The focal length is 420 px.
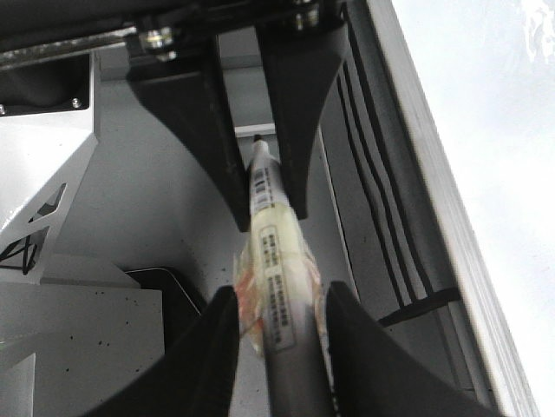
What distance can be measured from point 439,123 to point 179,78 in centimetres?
24.7

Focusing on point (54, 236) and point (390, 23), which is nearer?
point (390, 23)

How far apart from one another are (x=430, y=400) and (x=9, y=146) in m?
0.458

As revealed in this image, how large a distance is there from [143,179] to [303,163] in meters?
1.143

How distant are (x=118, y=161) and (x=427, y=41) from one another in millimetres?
1072

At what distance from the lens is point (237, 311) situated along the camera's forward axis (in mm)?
101

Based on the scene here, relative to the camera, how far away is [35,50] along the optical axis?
0.391ft

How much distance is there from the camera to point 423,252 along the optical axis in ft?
1.369

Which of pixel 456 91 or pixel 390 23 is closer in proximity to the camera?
pixel 456 91

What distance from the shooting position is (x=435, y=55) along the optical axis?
1.047 ft

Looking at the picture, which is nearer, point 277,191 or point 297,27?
point 297,27

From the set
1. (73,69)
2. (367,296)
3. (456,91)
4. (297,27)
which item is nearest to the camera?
(297,27)

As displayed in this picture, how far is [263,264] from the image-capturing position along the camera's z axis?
0.405ft

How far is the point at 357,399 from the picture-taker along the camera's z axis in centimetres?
7.3

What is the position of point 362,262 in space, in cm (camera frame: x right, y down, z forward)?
(11.7, 9.2, 61.6)

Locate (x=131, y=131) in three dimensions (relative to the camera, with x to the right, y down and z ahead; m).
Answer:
(-0.445, -0.201, 1.268)

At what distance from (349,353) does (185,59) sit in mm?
81

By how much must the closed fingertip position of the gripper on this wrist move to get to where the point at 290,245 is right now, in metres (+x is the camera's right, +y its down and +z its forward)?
(0.002, -0.018, 0.008)

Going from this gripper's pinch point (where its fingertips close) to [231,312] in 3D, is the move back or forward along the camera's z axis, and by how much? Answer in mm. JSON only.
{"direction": "back", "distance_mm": 20}

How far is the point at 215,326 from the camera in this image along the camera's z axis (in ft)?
0.292

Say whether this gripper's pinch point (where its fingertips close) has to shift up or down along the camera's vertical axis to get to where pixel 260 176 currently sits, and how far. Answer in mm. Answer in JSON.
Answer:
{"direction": "up", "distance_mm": 40}

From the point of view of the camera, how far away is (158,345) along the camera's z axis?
831 mm

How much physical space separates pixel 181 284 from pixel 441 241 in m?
0.790

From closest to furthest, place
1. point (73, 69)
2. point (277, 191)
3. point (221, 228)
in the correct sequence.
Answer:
point (277, 191), point (73, 69), point (221, 228)

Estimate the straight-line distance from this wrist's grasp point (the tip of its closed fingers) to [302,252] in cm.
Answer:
1.9

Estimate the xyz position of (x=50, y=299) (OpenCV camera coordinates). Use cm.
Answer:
(-30.1, 13.0, 55.9)

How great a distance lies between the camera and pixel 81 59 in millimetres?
415
